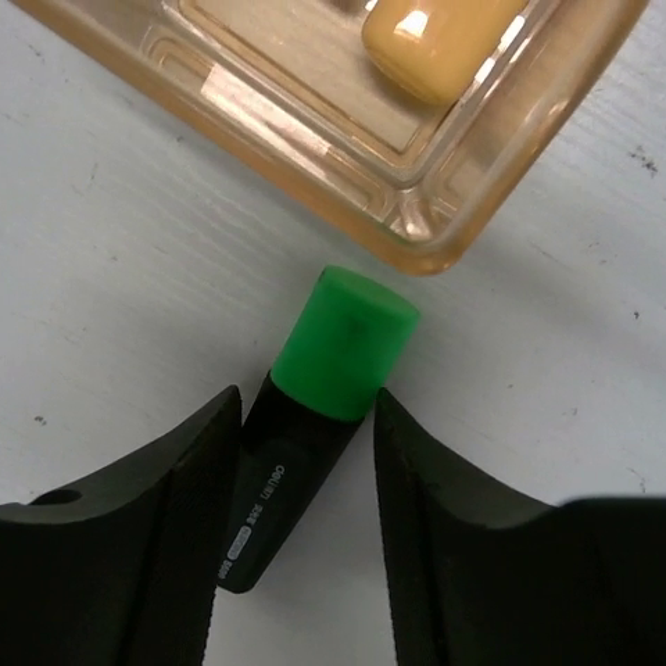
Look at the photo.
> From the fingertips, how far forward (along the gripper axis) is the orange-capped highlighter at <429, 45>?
2.6cm
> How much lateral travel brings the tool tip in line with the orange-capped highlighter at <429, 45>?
Right by 2.5cm
